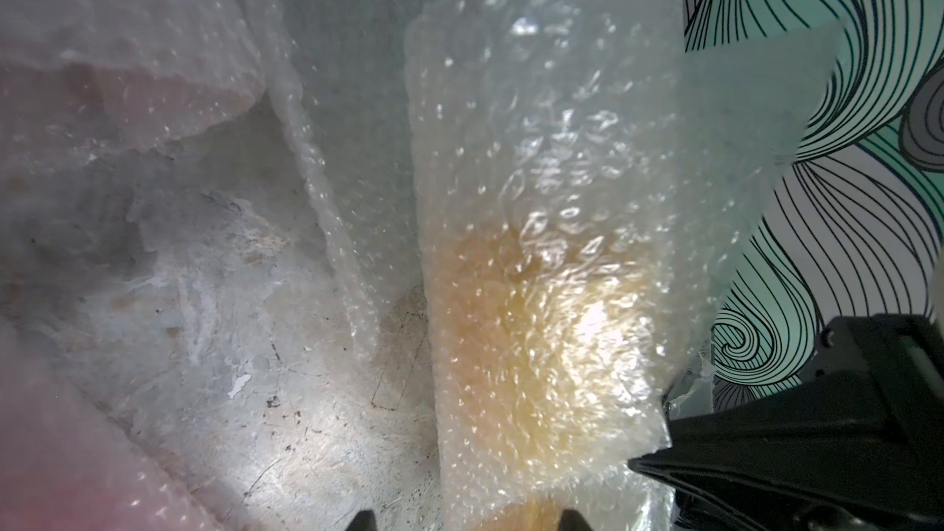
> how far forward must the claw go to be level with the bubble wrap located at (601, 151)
~3.9cm
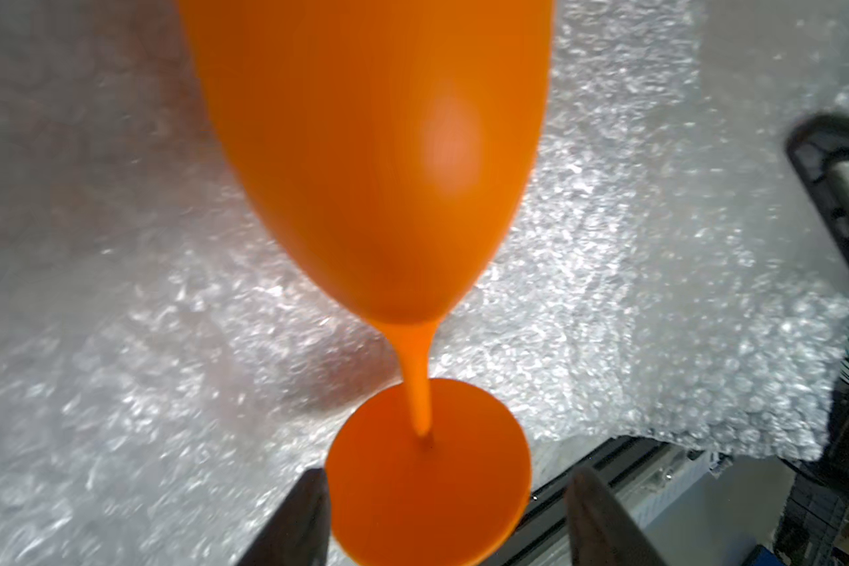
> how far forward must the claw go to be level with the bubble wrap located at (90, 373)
~3.5cm
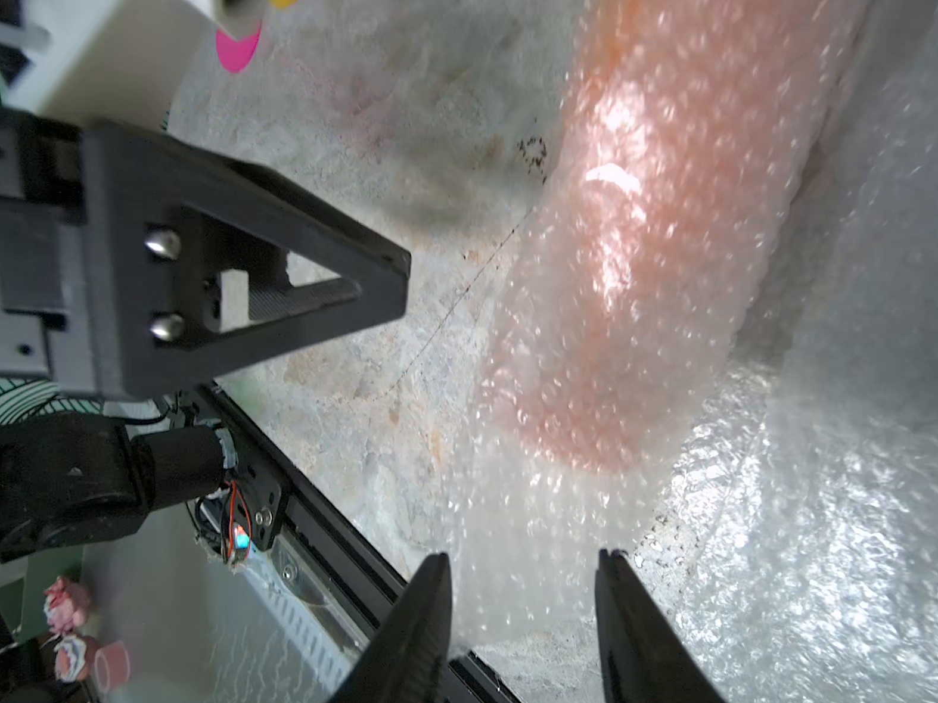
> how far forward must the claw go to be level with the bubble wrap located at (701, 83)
~6.9cm
